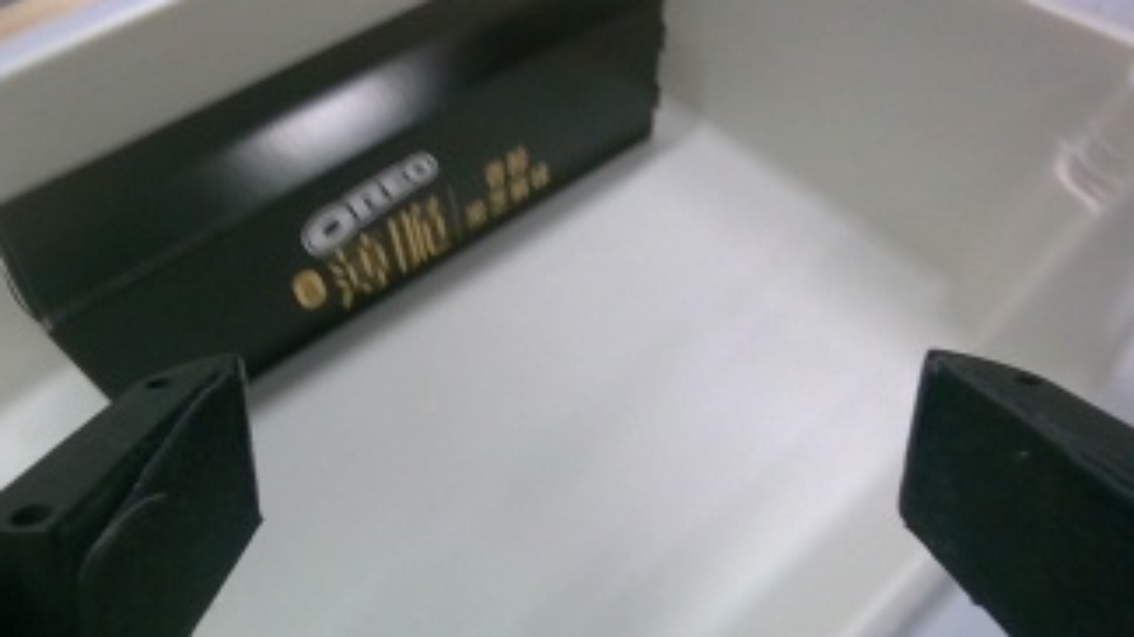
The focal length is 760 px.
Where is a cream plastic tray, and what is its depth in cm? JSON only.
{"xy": [582, 561], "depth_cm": 18.4}
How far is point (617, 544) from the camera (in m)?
0.186
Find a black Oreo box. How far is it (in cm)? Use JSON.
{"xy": [211, 243], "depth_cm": 17.8}
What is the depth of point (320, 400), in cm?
21.4
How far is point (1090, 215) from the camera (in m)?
0.155
